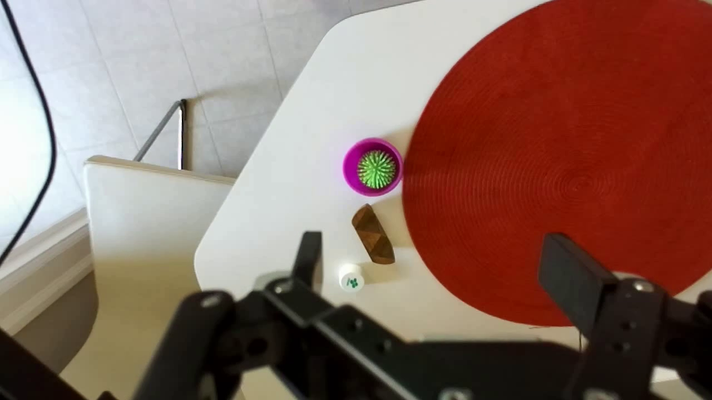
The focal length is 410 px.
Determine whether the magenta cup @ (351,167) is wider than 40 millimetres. Yes
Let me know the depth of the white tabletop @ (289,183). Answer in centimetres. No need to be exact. The white tabletop @ (289,183) sits about 44 centimetres away.
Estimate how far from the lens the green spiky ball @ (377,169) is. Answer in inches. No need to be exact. The camera is 16 inches from the green spiky ball @ (377,169).
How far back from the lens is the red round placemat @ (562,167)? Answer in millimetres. Depth: 420 millimetres.
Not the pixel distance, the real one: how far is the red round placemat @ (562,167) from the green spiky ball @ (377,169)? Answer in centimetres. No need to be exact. Just about 19 centimetres.
